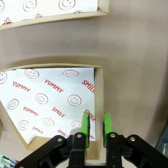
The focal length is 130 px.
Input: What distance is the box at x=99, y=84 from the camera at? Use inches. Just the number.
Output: 5
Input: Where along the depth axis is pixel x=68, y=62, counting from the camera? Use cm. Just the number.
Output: 14
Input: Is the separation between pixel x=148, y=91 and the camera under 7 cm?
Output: Nope
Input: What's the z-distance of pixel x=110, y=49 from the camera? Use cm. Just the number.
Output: 13
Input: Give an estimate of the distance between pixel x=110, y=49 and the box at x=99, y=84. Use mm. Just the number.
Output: 40
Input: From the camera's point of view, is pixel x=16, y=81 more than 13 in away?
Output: Nope
